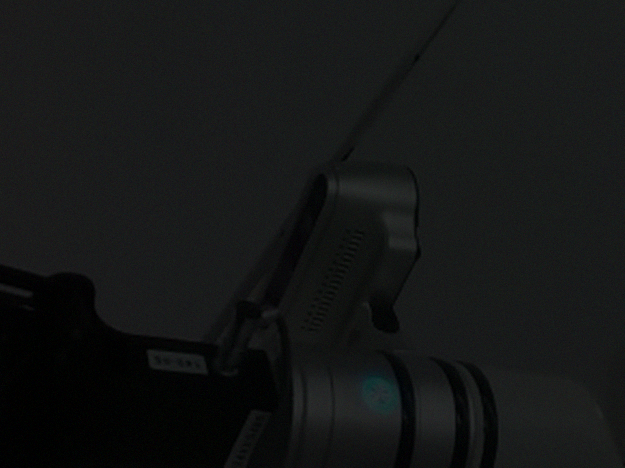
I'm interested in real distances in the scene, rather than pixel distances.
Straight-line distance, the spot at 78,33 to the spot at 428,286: 11.4 inches.
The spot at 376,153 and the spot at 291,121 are 2.4 inches apart.
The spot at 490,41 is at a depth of 33.1 inches.
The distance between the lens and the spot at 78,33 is 34.6 inches.
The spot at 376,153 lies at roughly 33.5 inches from the camera.
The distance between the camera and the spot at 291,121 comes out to 33.8 inches.
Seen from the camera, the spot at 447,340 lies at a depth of 33.2 inches.
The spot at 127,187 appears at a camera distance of 34.4 inches.
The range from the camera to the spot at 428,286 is 33.3 inches.
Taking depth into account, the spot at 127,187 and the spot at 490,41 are 10.2 inches apart.
